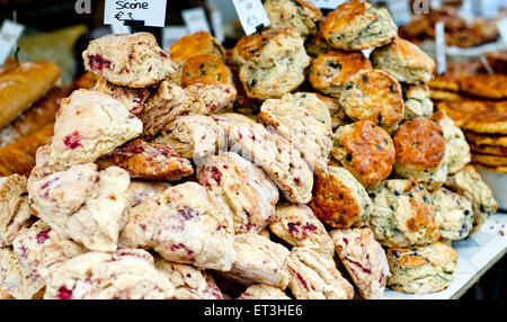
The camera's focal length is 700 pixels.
Width-wise, the flat round pastry at (374, 99) comes in at 75 mm.
The distance from the golden brown scone at (148, 161) to the baked good at (108, 277) is 128 mm.
Of the golden brown scone at (148, 161) and the flat round pastry at (374, 99), the one in front from the camera's view is the golden brown scone.
Along its longest axis, the baked good at (108, 277) measures 100 mm.
